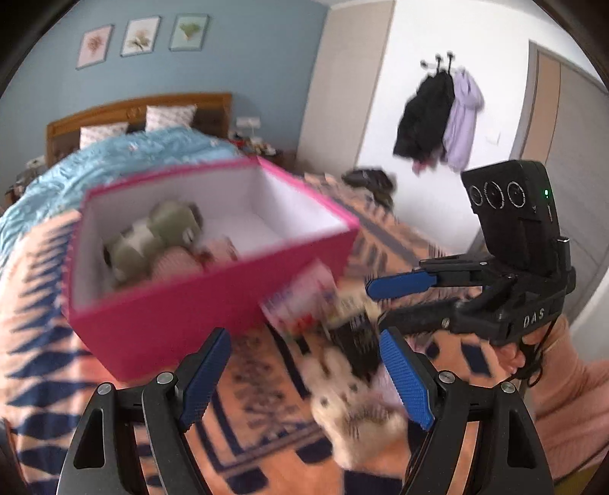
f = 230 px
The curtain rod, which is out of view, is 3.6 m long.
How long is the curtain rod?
The curtain rod is 3.6 m long.
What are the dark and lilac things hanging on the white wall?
They look like jackets or other clothes hung on a coat rack.
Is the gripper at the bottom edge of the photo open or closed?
The gripper is open, with its two blue-padded jaws apart.
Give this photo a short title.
Tidying up in a bedroom
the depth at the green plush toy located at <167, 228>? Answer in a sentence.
From where the picture was taken, the green plush toy located at <167, 228> is about 220 millimeters away.
